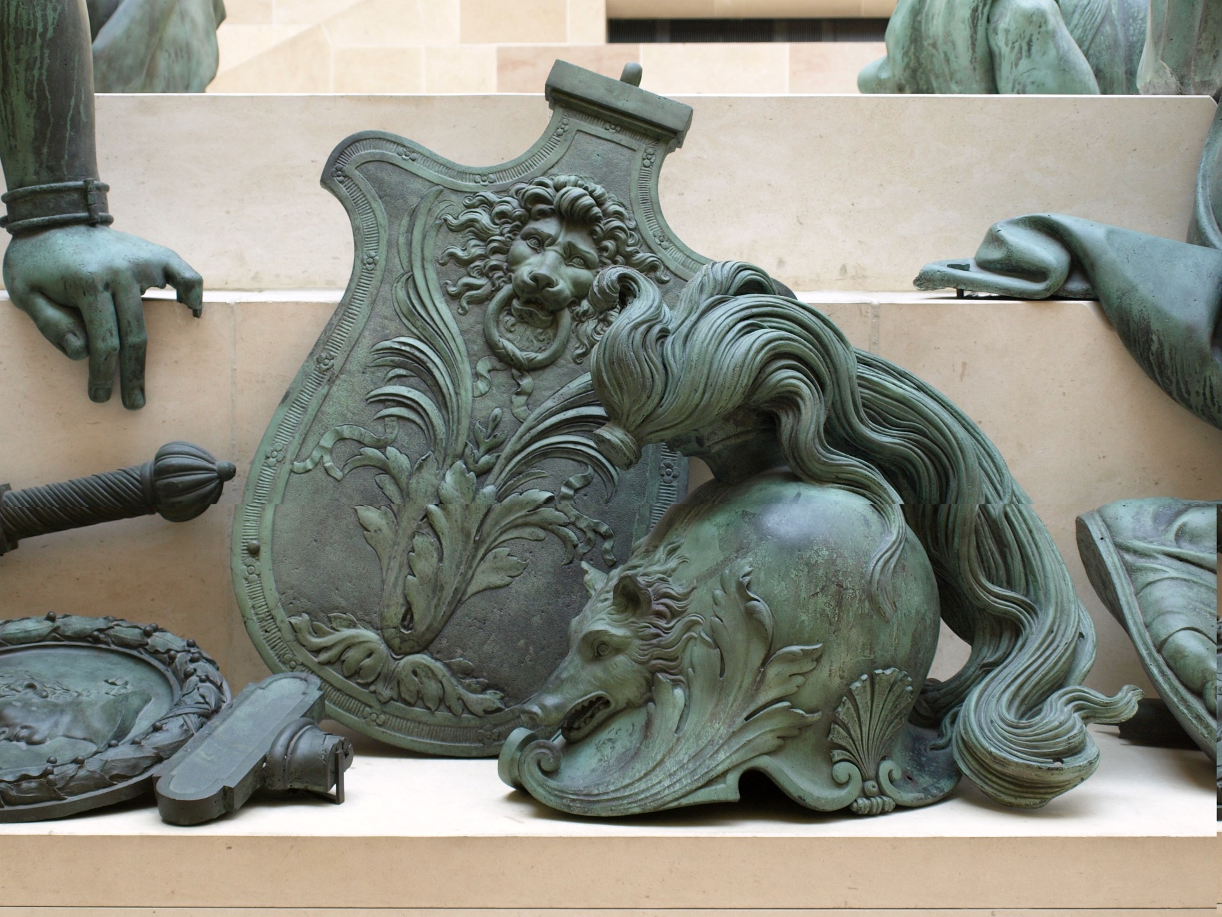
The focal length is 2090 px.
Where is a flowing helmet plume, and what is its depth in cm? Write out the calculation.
Location: (903, 482)
Edge pixels: (634, 272), (1094, 765)
Apparent span = sqrt((1094 - 634)**2 + (765 - 272)**2) = 674 px
True span ~ 90.0 cm
Distance = focal length * true span / apparent span = 2090 * 90.0 / 674 = 279.1 cm
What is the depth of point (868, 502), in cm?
278.3
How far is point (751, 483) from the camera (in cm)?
280.8
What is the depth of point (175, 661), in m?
2.929
